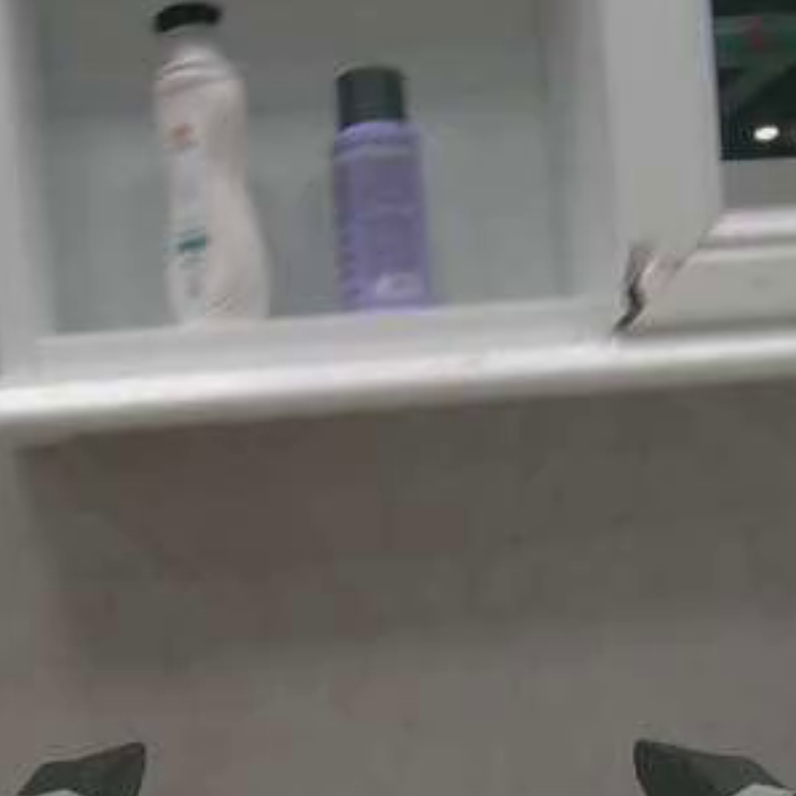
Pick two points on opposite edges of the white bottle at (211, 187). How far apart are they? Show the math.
True span ≈ 14.2 cm
Opposite edges: (198, 5), (221, 319)
Span in the image = sqrt((221 - 198)^2 + (319 - 5)^2) = 315 px
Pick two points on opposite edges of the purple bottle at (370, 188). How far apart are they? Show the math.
True span ≈ 4.3 cm
Opposite edges: (333, 191), (424, 184)
Span in the image = sqrt((424 - 333)^2 + (191 - 184)^2) = 91 px
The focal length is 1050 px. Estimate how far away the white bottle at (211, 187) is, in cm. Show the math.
Depth = focal length * true span / span in the image = 1050 * 14.2 / 315 = 47.3 cm
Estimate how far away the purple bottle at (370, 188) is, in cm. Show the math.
Depth = focal length * true span / span in the image = 1050 * 4.3 / 91 = 49.6 cm
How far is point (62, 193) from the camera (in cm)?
54.4
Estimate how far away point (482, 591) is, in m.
0.574
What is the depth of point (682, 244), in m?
0.458
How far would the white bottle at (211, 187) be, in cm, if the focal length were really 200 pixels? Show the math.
Depth = focal length * true span / span in the image = 200 * 14.2 / 315 = 9.0 cm
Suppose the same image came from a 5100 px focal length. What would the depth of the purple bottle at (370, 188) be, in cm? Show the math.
Depth = focal length * true span / span in the image = 5100 * 4.3 / 91 = 241.0 cm
